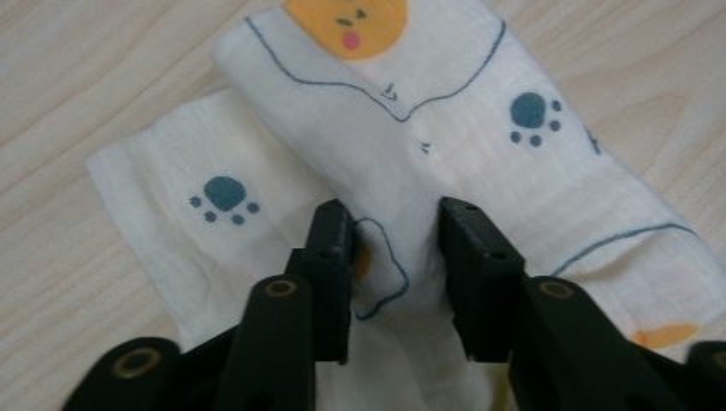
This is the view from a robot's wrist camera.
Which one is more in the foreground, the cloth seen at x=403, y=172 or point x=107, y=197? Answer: the cloth seen at x=403, y=172
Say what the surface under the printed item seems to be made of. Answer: light wood or wood-look laminate
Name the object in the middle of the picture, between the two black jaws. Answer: a white patterned cloth
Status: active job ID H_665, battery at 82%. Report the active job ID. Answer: H_665
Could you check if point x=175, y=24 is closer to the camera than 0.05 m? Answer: no
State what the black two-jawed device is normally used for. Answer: gripping and picking things up
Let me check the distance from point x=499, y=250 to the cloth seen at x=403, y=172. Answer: 0.031 m
